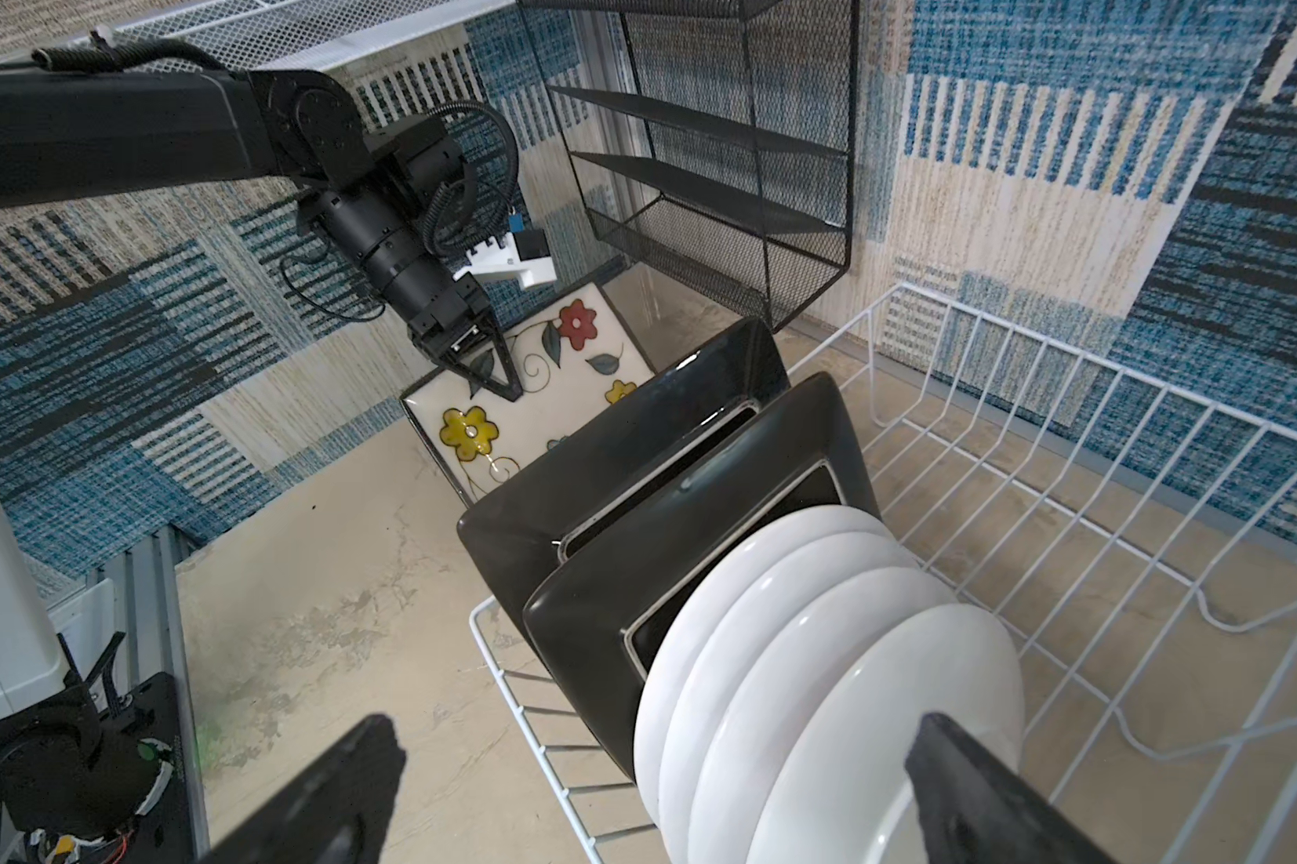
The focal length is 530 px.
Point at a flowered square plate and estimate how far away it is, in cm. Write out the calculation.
Pixel: (578, 356)
Edges: (430, 453), (621, 321)
Size in the image = √((621 - 430)² + (453 - 321)²) = 232 px
Actual size ≈ 21.3 cm
Depth = focal length × actual size / size in the image = 530 × 21.3 / 232 = 48.7 cm
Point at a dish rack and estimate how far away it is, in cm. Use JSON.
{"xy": [1080, 487], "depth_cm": 44.9}
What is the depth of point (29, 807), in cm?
33.3
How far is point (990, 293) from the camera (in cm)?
48.9
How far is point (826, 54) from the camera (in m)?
0.488
